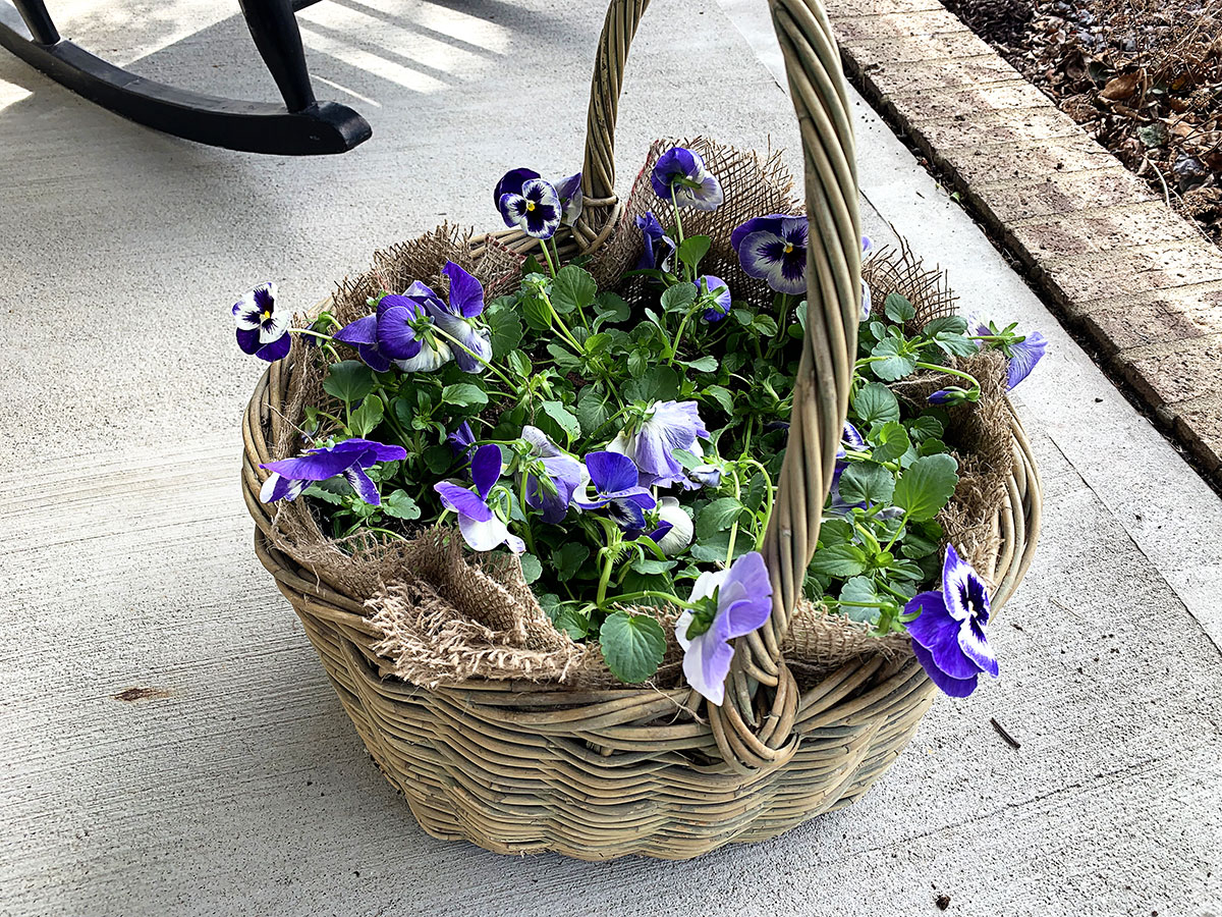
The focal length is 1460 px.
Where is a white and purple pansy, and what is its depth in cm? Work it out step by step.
Pixel: (722, 622)
Edges: (692, 687), (753, 551)
Size in pixels = √((753 − 692)² + (687 − 551)²) = 149 px
True size ≈ 5.9 cm
Distance = focal length × true size ÷ size in pixels = 1460 × 5.9 ÷ 149 = 57.8 cm
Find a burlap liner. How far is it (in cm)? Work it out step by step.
Pixel: (493, 591)
Edges: (297, 560), (1000, 359)
Size in pixels = √((1000 − 297)² + (560 − 359)²) = 731 px
True size ≈ 33.8 cm
Distance = focal length × true size ÷ size in pixels = 1460 × 33.8 ÷ 731 = 67.5 cm
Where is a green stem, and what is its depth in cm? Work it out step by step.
Pixel: (481, 360)
Edges: (434, 325), (520, 392)
Size in pixels = √((520 − 434)² + (392 − 325)²) = 109 px
True size ≈ 5.8 cm
Distance = focal length × true size ÷ size in pixels = 1460 × 5.8 ÷ 109 = 77.7 cm
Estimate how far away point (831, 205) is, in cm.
55.1
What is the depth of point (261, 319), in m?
0.743
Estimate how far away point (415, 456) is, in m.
0.762
